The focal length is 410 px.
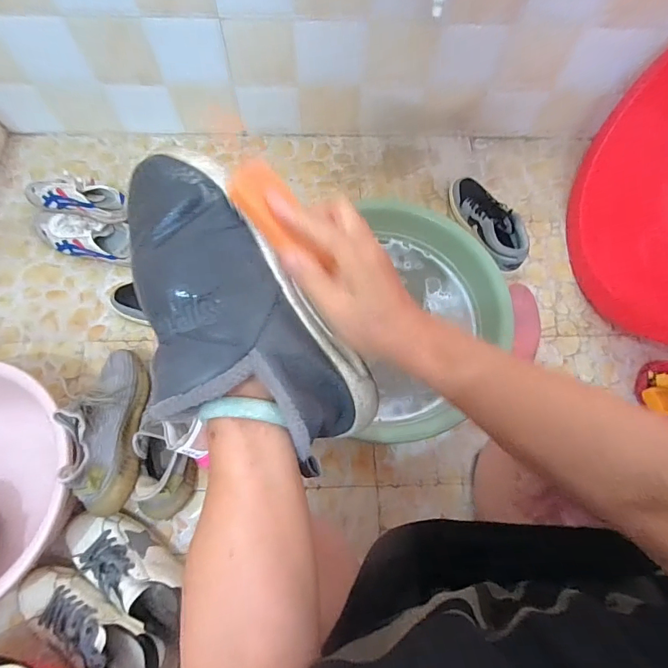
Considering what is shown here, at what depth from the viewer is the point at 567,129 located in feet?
3.306

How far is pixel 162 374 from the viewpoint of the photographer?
281 mm

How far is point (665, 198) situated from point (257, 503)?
1.097m

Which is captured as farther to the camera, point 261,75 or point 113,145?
point 113,145

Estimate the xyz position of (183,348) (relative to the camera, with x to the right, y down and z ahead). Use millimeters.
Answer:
(-104, 10, 282)

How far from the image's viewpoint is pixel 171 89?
3.059ft

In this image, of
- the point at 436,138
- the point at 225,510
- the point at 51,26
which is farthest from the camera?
the point at 436,138

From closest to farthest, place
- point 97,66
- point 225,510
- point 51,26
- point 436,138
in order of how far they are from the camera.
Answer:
point 225,510, point 51,26, point 97,66, point 436,138

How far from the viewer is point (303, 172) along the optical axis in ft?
3.239

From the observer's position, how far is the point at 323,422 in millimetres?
314

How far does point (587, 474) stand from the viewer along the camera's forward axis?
265 millimetres

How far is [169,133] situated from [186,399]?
987 millimetres

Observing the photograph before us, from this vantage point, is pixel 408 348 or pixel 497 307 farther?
pixel 497 307

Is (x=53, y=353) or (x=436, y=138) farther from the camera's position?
(x=436, y=138)

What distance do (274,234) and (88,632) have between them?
655mm

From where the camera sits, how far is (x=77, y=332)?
864mm

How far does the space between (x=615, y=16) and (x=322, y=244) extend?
0.899 meters

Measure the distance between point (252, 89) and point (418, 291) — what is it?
59.4cm

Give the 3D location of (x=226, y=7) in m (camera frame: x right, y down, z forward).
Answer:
(-0.201, -0.609, 0.762)

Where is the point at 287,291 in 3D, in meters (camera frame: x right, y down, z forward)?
(-0.035, -0.032, 0.312)

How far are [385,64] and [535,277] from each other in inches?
22.41

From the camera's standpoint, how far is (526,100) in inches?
37.75

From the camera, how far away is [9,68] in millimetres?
860
